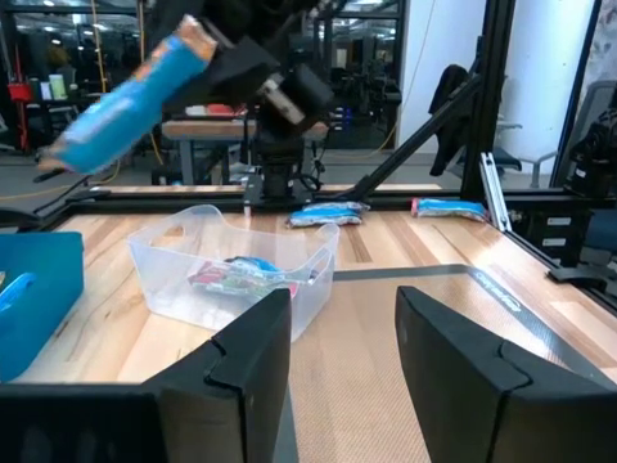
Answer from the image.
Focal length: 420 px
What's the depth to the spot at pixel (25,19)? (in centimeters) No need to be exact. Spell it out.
three hundred sixty-five centimetres
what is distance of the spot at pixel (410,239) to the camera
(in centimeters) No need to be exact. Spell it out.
sixty-four centimetres
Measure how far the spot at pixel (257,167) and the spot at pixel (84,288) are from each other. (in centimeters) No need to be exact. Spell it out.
thirty-eight centimetres
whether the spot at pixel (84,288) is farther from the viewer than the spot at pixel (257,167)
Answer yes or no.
no
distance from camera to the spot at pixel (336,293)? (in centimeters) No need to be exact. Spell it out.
forty-nine centimetres
